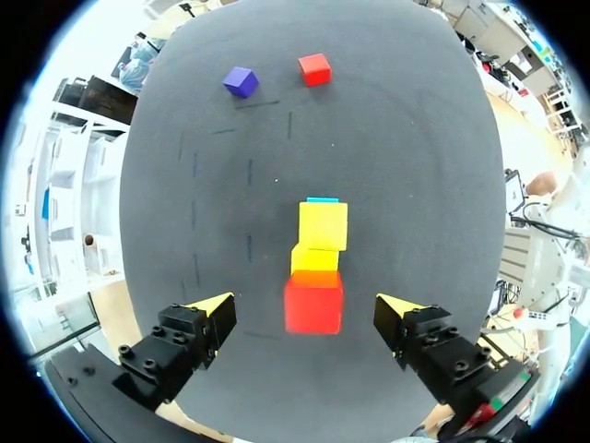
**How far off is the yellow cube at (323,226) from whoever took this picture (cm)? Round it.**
Roughly 12 cm.

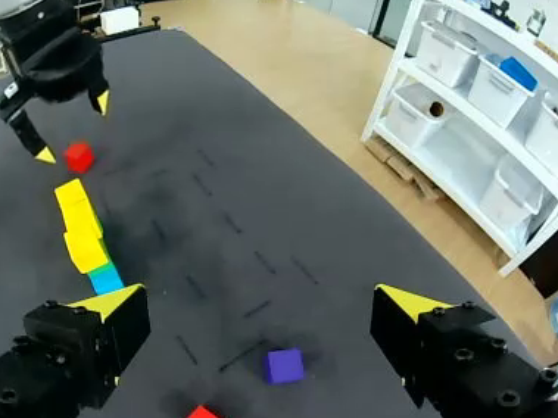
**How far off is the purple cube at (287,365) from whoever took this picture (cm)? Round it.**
Roughly 26 cm.

